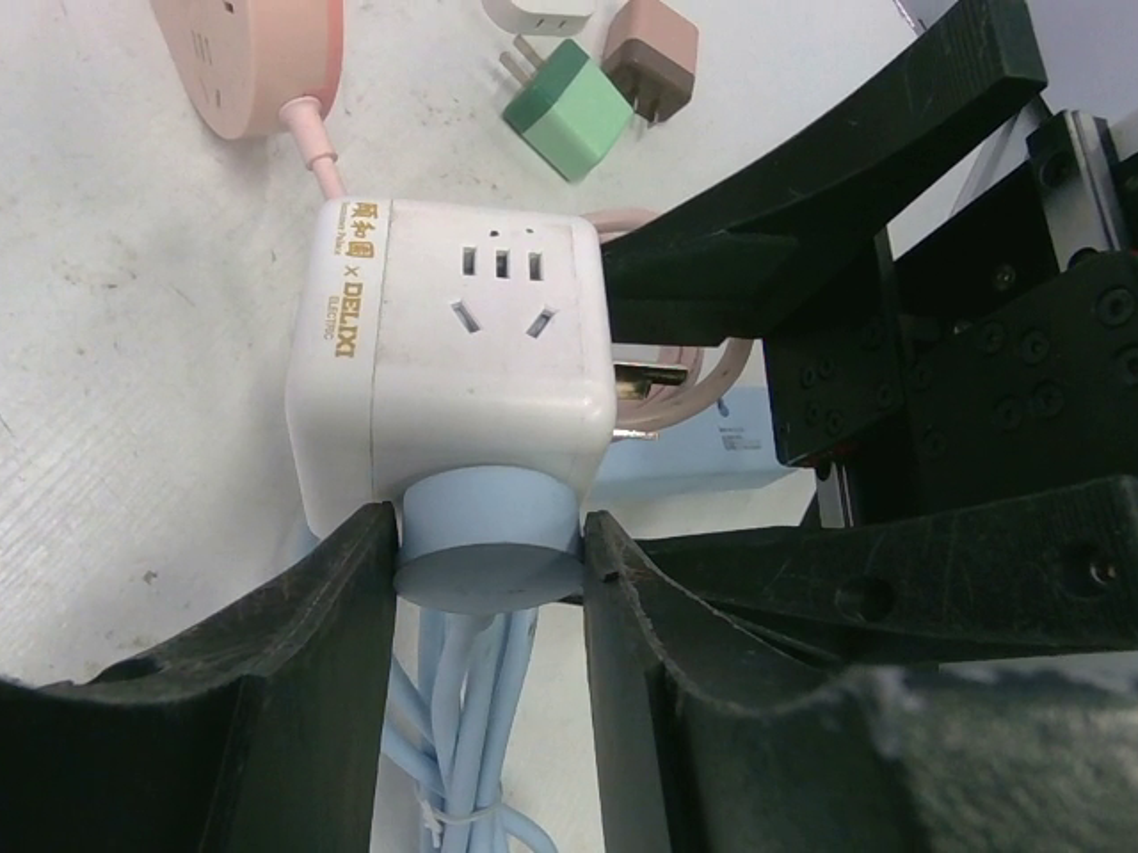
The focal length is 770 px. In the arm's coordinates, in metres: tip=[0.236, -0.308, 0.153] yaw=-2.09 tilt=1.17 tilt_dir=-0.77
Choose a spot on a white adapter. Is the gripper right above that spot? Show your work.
White adapter: pixel (450, 381)
Where the gripper would land: (490, 523)
Offset right in the picture ~ -0.017 m
Offset up in the picture ~ 0.021 m
Picture right, in the arm's axes = (cos(yaw), sin(yaw)) = (cos(-2.09), sin(-2.09)) = (-0.496, -0.868)
Picture up, in the arm's axes = (-sin(yaw), cos(yaw)) = (0.868, -0.496)
Move = offset right * picture right + offset up * picture up = -0.017 * (-0.496, -0.868) + 0.021 * (0.868, -0.496) = (0.027, 0.004) m
Target = tip + move = (0.236, -0.308) + (0.027, 0.004) = (0.263, -0.304) m
Distance to move = sqrt(0.027**2 + 0.004**2) = 0.027 m
Lined up (within 0.02 m)? 0.027 >= 0.02, so no
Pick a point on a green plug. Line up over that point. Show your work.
Green plug: pixel (569, 111)
Where the gripper would land: (490, 523)
Offset right in the picture ~ 0.095 m
Offset up in the picture ~ 0.191 m
Picture right, in the arm's axes = (cos(yaw), sin(yaw)) = (cos(-2.09), sin(-2.09)) = (-0.496, -0.868)
Picture up, in the arm's axes = (-sin(yaw), cos(yaw)) = (0.868, -0.496)
Move = offset right * picture right + offset up * picture up = 0.095 * (-0.496, -0.868) + 0.191 * (0.868, -0.496) = (0.119, -0.177) m
Target = tip + move = (0.236, -0.308) + (0.119, -0.177) = (0.355, -0.485) m
Distance to move = sqrt(0.119**2 + (-0.177)**2) = 0.213 m
Already lined up (within 0.02 m)? 0.213 >= 0.02, so no
